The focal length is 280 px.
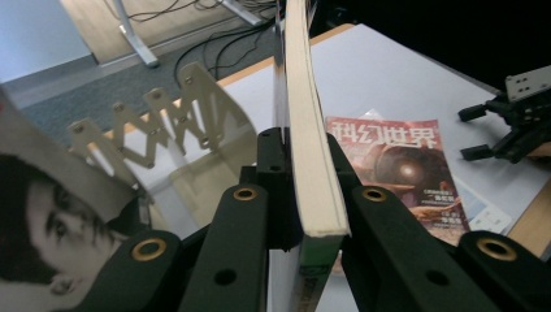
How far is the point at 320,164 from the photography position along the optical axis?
71 millimetres

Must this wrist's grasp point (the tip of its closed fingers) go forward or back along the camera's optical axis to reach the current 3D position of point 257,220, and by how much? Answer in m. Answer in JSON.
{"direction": "back", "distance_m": 0.047}

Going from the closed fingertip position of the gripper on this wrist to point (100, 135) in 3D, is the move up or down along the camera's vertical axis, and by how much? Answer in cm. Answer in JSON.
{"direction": "up", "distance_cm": 2.4}

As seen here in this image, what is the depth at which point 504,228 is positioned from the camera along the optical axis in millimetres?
378

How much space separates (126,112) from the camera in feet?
1.070

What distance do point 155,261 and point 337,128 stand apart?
44.3 centimetres

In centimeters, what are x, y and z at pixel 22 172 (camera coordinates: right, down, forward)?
(-21.1, 1.4, 23.4)

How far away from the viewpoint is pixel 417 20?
1.410m

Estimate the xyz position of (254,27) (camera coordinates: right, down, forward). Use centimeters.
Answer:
(-14.6, -89.1, 195.9)

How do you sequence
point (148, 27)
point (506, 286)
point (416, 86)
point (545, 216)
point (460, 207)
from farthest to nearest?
point (148, 27) → point (416, 86) → point (545, 216) → point (460, 207) → point (506, 286)

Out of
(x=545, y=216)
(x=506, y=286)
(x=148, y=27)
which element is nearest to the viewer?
(x=506, y=286)

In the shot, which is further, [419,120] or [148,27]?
[148,27]

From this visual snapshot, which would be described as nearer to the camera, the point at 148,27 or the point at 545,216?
the point at 545,216

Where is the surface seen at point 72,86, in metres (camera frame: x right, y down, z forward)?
(-1.111, -0.380, 1.531)

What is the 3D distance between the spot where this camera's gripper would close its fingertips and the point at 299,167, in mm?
41

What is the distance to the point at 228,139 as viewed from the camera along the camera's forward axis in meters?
0.378

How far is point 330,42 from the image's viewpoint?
676mm

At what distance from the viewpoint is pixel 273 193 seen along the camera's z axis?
0.276ft

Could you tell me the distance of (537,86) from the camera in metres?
0.382

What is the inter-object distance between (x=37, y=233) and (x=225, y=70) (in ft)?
5.111

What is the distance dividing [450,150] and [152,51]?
5.891 feet

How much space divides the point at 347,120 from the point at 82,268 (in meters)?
0.411

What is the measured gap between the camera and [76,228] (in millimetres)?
264

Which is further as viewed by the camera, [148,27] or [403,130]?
[148,27]

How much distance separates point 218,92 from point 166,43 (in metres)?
1.763

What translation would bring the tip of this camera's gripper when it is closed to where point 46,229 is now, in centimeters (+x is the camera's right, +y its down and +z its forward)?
(-20.0, 5.9, 12.0)

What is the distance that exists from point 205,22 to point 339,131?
1.870m
